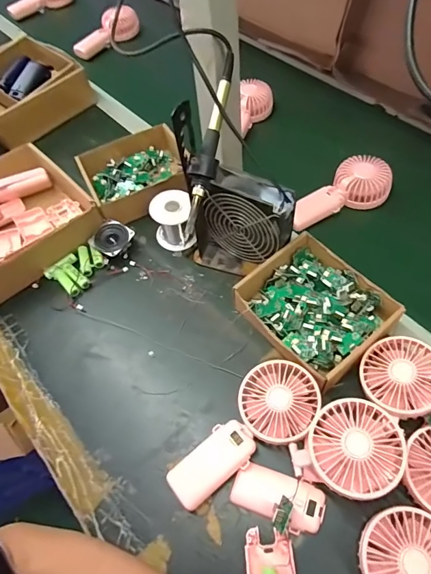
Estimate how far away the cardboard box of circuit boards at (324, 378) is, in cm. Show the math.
Edges: (261, 263), (357, 363)
True size ≈ 17.6 cm
Apparent size = √((357 − 261)² + (363 − 263)²) = 139 px
Focal length ≈ 390 px
Distance from the camera = focal length × true size ÷ apparent size = 390 × 17.6 ÷ 139 = 49.4 cm
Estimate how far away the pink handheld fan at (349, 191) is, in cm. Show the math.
Edges: (295, 204), (392, 173)
True size ≈ 16.2 cm
Apparent size = √((392 − 295)² + (204 − 173)²) = 102 px
Distance from the camera = focal length × true size ÷ apparent size = 390 × 16.2 ÷ 102 = 61.9 cm
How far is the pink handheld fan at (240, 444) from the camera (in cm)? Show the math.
Edges: (304, 368), (189, 511)
True size ≈ 20.1 cm
Apparent size = √((304 − 189)² + (511 − 368)²) = 184 px
Distance from the camera = focal length × true size ÷ apparent size = 390 × 20.1 ÷ 184 = 42.6 cm
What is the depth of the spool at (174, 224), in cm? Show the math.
Edges: (173, 189), (173, 252)
True size ≈ 9.4 cm
Apparent size = 252 − 189 = 63 px
Distance from the camera = focal length × true size ÷ apparent size = 390 × 9.4 ÷ 63 = 58.2 cm
